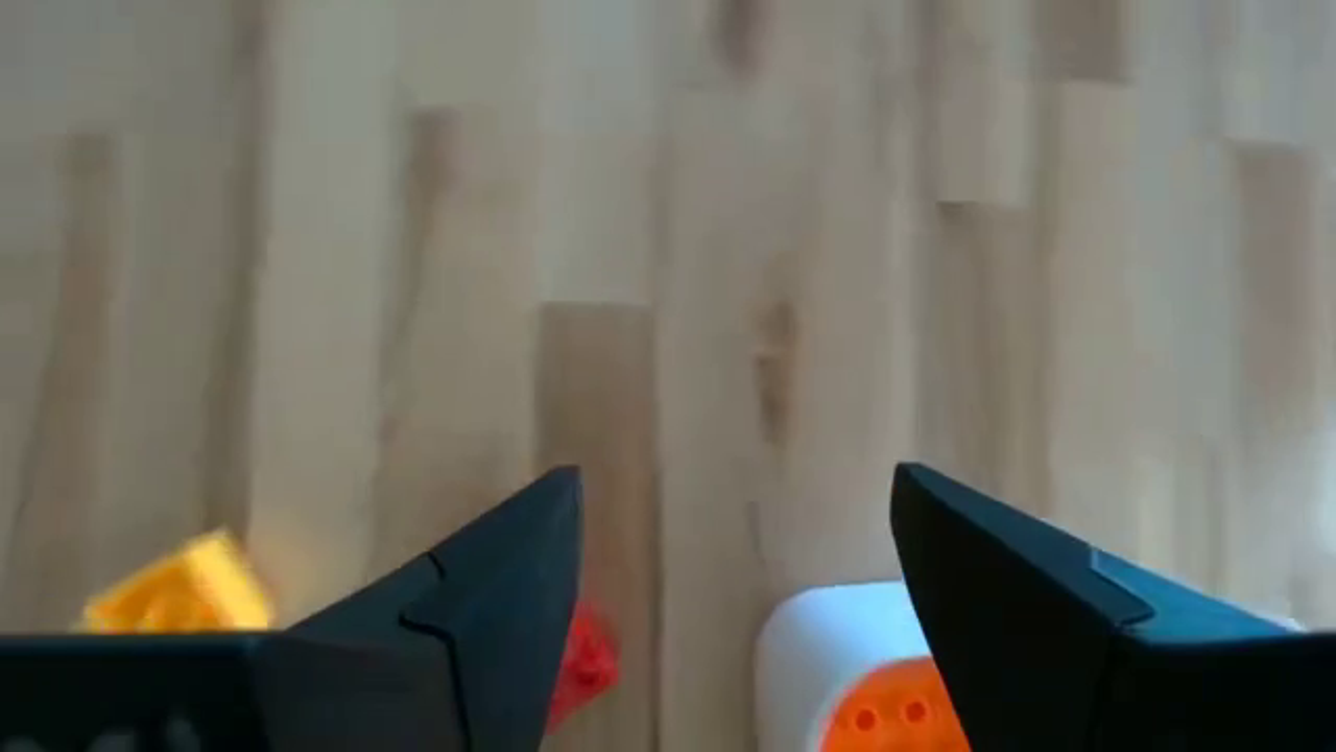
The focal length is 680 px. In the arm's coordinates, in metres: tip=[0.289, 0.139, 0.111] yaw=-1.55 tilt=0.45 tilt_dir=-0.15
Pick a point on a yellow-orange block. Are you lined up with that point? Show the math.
Yellow-orange block: pixel (193, 594)
Going straight down, the gripper lands at: (682, 465)
Offset right in the image ≈ -0.141 m
Offset up in the image ≈ -0.035 m
Image right, in the arm's axes = (cos(yaw), sin(yaw)) = (cos(-1.55), sin(-1.55)) = (0.021, -1.000)
Image up, in the arm's axes = (-sin(yaw), cos(yaw)) = (1.000, 0.021)
Move = offset right * image right + offset up * image up = -0.141 * (0.021, -1.000) + (-0.035) * (1.000, 0.021) = (-0.038, 0.140) m
Target = tip + move = (0.289, 0.139) + (-0.038, 0.140) = (0.251, 0.279) m
Length of the move = sqrt((-0.038)^2 + 0.140^2) = 0.145 m
Lined up (within 0.02 m)? 0.145 >= 0.02, so no
